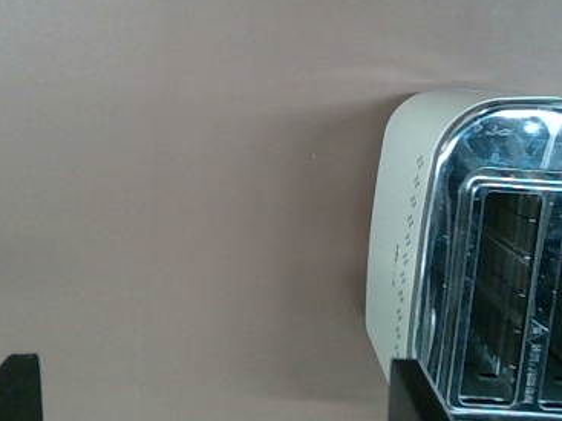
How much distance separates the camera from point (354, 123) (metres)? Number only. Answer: 0.529
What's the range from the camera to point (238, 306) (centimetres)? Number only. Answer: 56.5
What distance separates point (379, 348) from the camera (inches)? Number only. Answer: 19.3
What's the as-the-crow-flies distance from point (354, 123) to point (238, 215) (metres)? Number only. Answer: 0.134
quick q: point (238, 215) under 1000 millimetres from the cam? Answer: yes
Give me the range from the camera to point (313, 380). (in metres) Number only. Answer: 0.584
